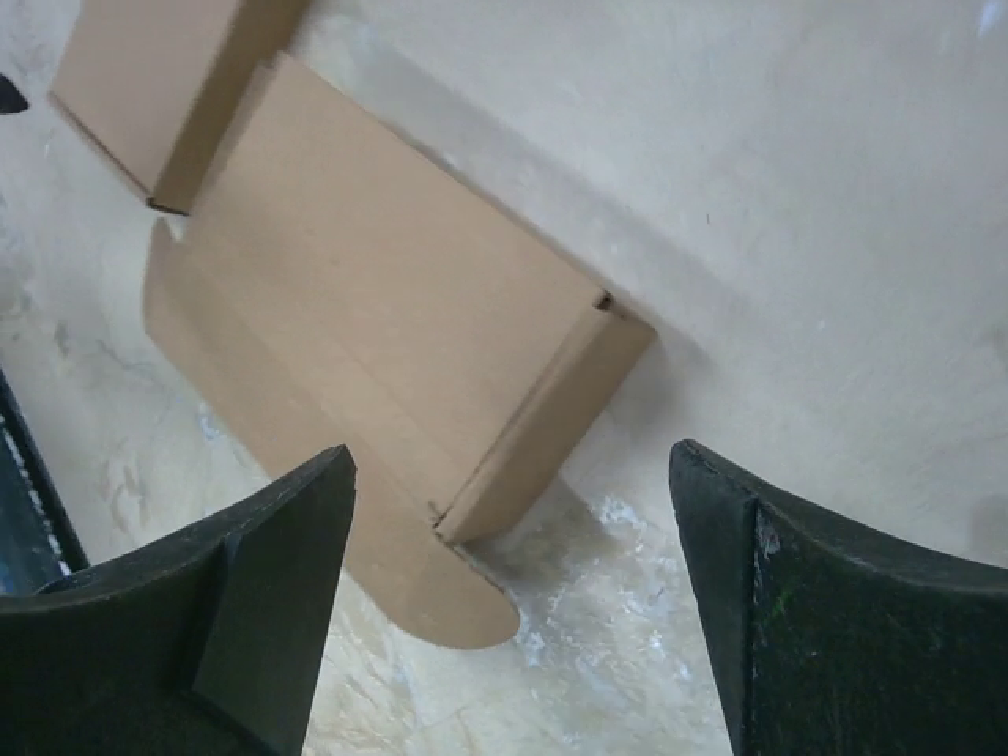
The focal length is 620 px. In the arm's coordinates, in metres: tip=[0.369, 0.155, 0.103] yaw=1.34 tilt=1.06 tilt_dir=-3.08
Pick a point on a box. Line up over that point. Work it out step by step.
Box: pixel (344, 298)
Spot straight below the gripper: (618, 448)
Error right in the image ≈ -0.082 m
Error up in the image ≈ 0.053 m
Image right, in the arm's axes = (cos(yaw), sin(yaw)) = (cos(1.34), sin(1.34)) = (0.229, 0.973)
Image up, in the arm's axes = (-sin(yaw), cos(yaw)) = (-0.973, 0.229)
Move = error right × image right + error up × image up = -0.082 × (0.229, 0.973) + 0.053 × (-0.973, 0.229) = (-0.070, -0.068) m
Goal = tip + move = (0.369, 0.155) + (-0.070, -0.068) = (0.299, 0.087) m
Distance to move = √((-0.070)² + (-0.068)²) = 0.098 m
Lined up to begin with (within 0.02 m)? 0.098 ≥ 0.02, so no
